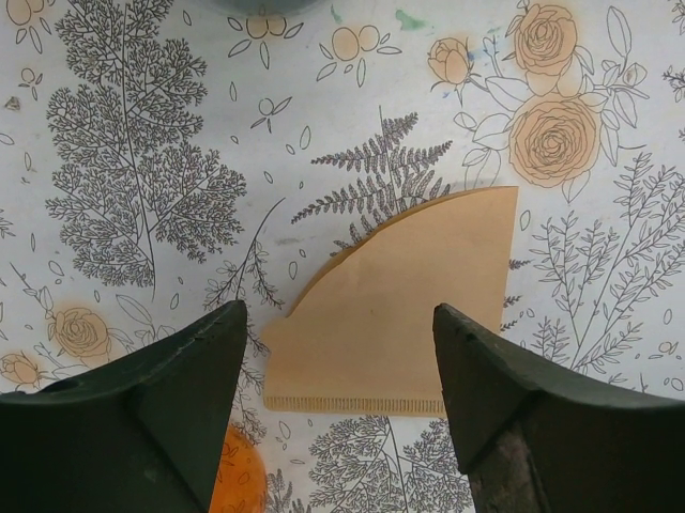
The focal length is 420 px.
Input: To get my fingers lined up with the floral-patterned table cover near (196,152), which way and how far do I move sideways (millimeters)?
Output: left by 63 mm
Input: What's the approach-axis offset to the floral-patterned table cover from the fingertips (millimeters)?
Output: approx. 72 mm
